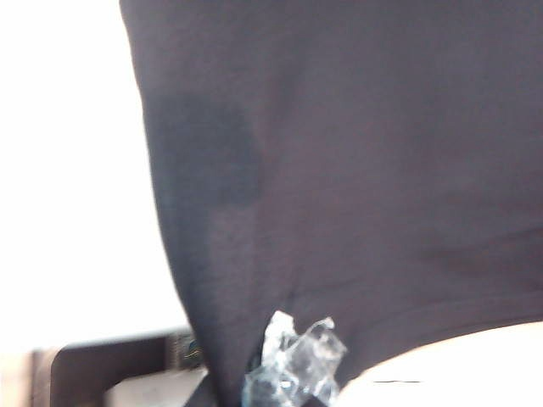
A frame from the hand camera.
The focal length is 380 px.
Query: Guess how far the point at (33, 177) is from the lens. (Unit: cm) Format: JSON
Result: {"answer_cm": 14.4}
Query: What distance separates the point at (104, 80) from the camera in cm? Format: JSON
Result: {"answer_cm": 15.2}
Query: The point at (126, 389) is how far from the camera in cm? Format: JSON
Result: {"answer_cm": 16.4}
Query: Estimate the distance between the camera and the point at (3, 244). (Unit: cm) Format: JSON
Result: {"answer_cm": 14.0}
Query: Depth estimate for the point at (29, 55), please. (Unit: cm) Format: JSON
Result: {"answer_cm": 14.2}
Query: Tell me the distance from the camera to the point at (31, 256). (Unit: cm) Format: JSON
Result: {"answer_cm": 14.5}
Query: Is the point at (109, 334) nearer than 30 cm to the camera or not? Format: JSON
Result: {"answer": true}
